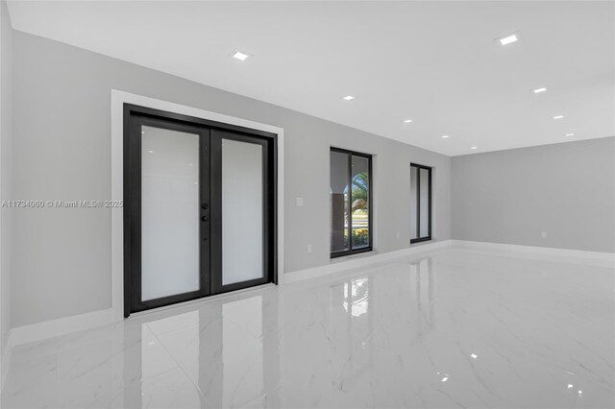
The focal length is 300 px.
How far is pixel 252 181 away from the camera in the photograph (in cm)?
401

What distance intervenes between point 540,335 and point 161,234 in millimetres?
3683

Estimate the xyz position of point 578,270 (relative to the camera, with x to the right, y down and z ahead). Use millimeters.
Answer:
(4521, 1096, 4965)

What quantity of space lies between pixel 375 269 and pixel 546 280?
7.95 feet

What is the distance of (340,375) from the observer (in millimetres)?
1927

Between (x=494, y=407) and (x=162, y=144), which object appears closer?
(x=494, y=407)

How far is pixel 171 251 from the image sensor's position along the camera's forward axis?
3301 mm

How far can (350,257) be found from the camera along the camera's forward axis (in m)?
5.34

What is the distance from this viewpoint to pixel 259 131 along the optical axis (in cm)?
397

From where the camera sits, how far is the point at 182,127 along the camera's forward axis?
11.0ft

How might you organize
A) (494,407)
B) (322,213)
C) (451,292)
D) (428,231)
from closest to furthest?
(494,407) → (451,292) → (322,213) → (428,231)

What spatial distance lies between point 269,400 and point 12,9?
10.5 feet

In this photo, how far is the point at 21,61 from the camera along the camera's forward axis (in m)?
2.43

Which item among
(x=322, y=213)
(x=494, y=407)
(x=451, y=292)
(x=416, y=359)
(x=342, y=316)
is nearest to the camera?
(x=494, y=407)

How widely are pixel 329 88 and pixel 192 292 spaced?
2867 millimetres

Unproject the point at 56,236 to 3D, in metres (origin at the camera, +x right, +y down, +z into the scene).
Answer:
(-2.15, 0.28, 2.55)

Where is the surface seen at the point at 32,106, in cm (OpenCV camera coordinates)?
(-228, -81, 246)

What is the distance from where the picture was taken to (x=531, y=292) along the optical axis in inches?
147

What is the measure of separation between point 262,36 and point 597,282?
5371mm

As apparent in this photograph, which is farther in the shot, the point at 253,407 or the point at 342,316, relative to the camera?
the point at 342,316

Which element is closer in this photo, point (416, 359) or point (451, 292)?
point (416, 359)

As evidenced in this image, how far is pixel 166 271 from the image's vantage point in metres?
3.27

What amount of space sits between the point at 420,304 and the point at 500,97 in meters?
2.77
